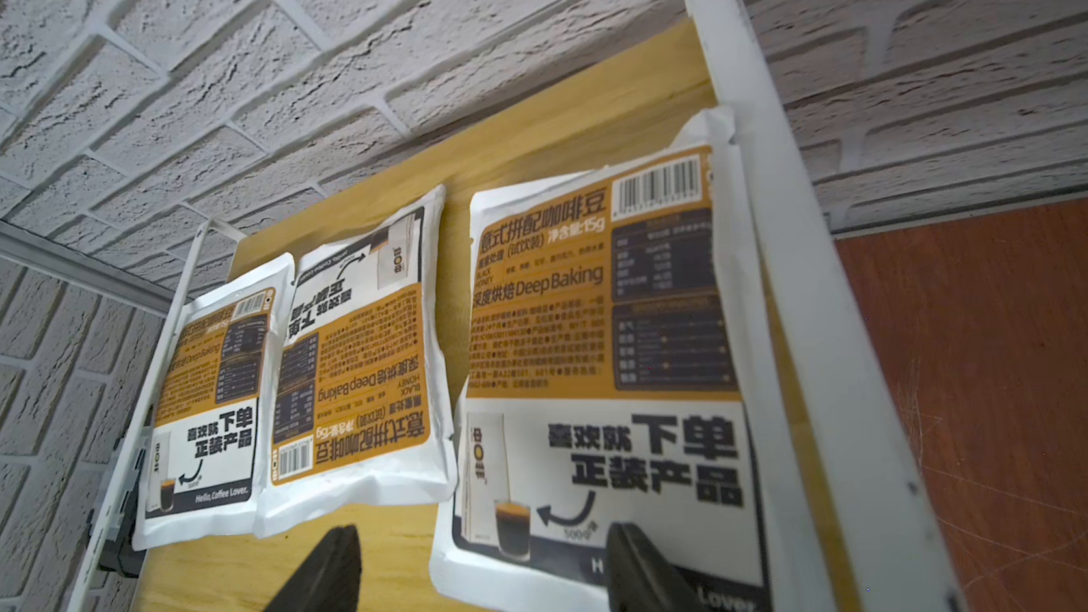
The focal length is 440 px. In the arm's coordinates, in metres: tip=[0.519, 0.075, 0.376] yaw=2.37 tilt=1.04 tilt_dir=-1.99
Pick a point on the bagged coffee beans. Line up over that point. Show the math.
Bagged coffee beans: at (353, 359)
Spot straight below the gripper: (529, 552)
Gap right in the image ~ -0.075 m
Gap up in the image ~ 0.063 m
Image right, in the arm's axes = (cos(yaw), sin(yaw)) = (cos(2.37), sin(2.37)) = (-0.717, 0.697)
Image up, in the arm's axes = (-sin(yaw), cos(yaw)) = (-0.697, -0.717)
Move = gap right * image right + gap up * image up = -0.075 * (-0.717, 0.697) + 0.063 * (-0.697, -0.717) = (0.010, -0.097) m
Target = tip + move = (0.519, 0.075) + (0.010, -0.097) = (0.529, -0.022) m
Length of the move = sqrt(0.010**2 + (-0.097)**2) = 0.098 m
Already lined up (within 0.02 m)? 0.098 >= 0.02, so no
